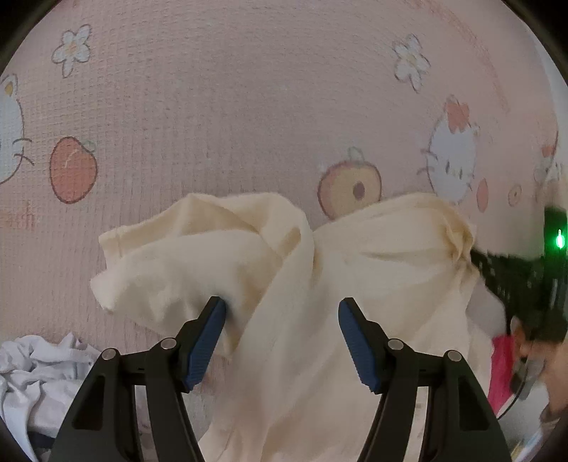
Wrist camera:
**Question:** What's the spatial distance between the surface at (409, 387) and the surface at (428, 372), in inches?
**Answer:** 0.8 in

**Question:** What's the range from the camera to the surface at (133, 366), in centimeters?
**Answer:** 5.9 cm

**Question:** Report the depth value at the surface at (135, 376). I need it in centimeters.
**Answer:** 5.7 cm

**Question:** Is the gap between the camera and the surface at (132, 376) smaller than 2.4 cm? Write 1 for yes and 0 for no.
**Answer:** 0

